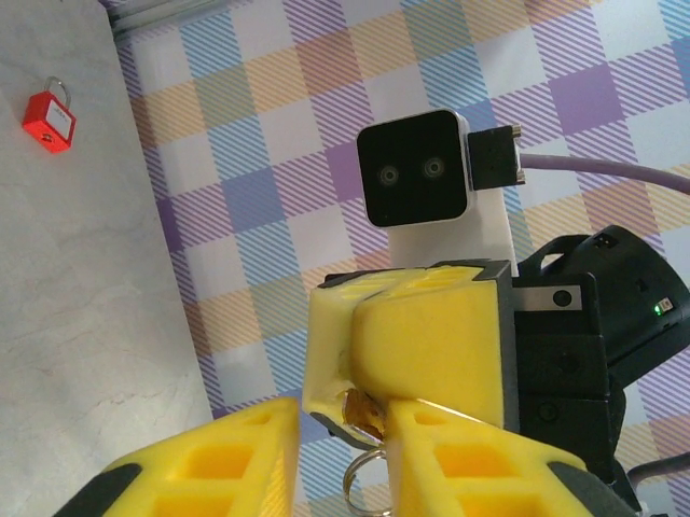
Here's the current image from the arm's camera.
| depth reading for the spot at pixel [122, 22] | 668 millimetres |
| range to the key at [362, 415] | 94 millimetres |
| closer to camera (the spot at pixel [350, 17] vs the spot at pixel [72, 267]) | the spot at pixel [72, 267] |
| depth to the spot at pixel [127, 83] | 697 millimetres |
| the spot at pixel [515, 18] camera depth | 637 millimetres |
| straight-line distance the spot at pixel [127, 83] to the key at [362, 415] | 774 millimetres |
